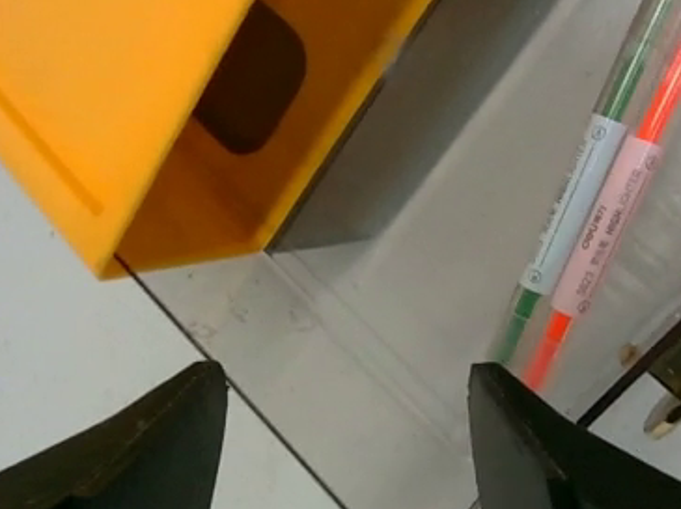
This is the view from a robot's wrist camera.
Query: To shove the red pen seen at x=635, y=176 toward the middle of the image, which side of it do you press on, left or right? Answer in JSON.
Result: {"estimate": "right"}
Query: Going by the picture, should the drawer seen at x=461, y=215 be shifted right or left to make it less off-centre? Answer in JSON.
Result: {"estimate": "left"}
Query: For the red pen seen at x=635, y=176 to switch to the other side of the gripper, must it move right or left in the camera's view? Answer in JSON.
Result: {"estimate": "left"}
Query: For a person standing where the camera is and facing the same way, which hand, left or right, is nearer to the green pen seen at x=575, y=204? Answer in JSON.
Result: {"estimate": "right"}
